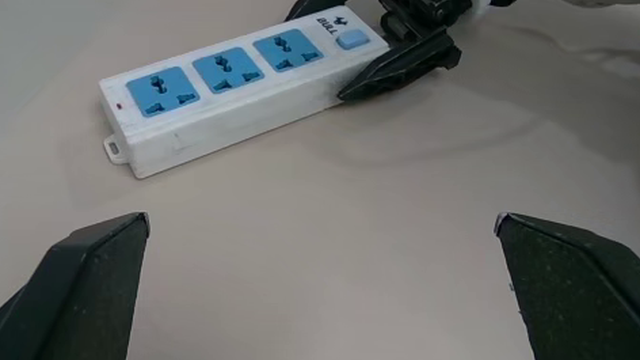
If this image were projected onto a thin translucent screen, which side of the blue switch would the power strip seem to be on, left or right, to someone standing behind the screen?
A: right B: left
A: right
The power strip would linger in the frame longest under a pan in which direction, right or left?
A: right B: left
B: left
